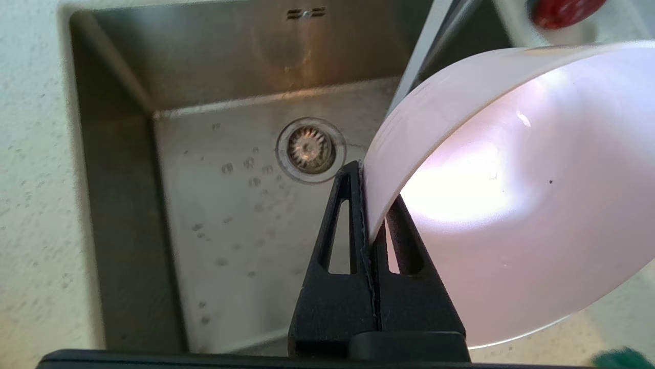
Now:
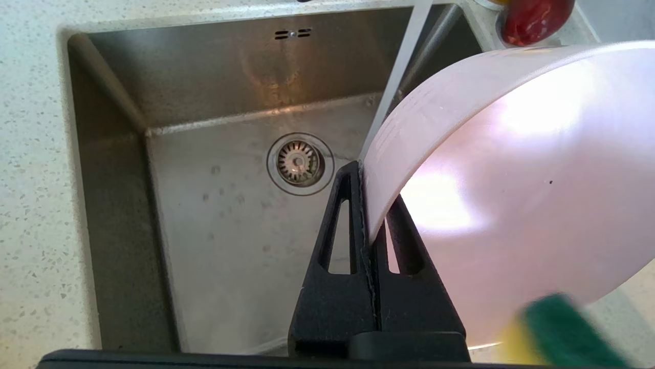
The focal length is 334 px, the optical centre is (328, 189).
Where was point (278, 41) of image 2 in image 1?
[290, 21]
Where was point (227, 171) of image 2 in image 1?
[236, 157]
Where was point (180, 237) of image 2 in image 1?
[188, 223]
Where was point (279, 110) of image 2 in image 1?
[290, 93]
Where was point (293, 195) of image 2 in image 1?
[303, 182]
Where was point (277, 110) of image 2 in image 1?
[289, 94]
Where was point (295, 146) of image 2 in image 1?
[306, 132]
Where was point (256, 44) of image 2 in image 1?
[267, 24]
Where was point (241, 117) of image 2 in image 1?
[251, 101]
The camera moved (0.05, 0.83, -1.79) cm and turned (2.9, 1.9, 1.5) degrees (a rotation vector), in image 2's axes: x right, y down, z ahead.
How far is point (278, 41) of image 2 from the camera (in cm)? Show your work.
Same point in image 1: (290, 21)
Lens distortion: small
With the camera's turn undone = (290, 21) rotated by (-2.9, -1.9, -1.5) degrees = (276, 42)
Disparity in x = 276 − 278 = -2 px, too small to triangulate
Depth ≈ 45.3 cm
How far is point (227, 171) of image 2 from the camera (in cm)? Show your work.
Same point in image 1: (236, 157)
Lens distortion: small
With the camera's turn undone = (236, 157) rotated by (-2.9, -1.9, -1.5) degrees = (224, 176)
Disparity in y = 176 − 171 = 5 px, too small to triangulate
Depth ≈ 55.7 cm
